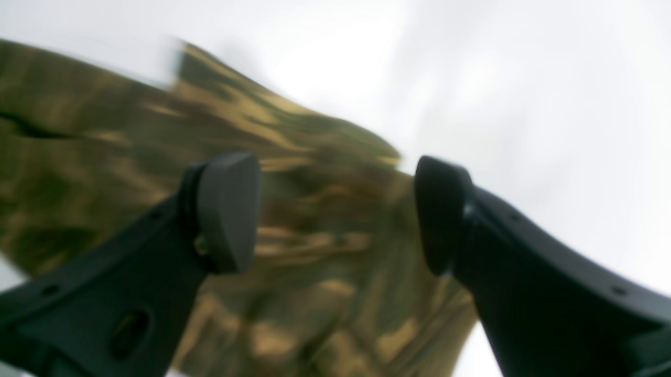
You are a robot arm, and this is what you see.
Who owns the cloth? Can't tell from the photo.
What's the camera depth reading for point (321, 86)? ~19.9 cm
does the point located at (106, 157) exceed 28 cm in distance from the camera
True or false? false
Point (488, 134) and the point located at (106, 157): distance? ~24.7 cm
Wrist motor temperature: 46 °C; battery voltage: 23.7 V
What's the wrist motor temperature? The wrist motor temperature is 46 °C.
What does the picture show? A blurry close-up of a crumpled, camouflage-like cloth in dark green and brown on a white surface, with two black gripper fingers in front of it.
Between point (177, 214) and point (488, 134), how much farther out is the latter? ~11.1 cm
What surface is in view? A plain white surface.
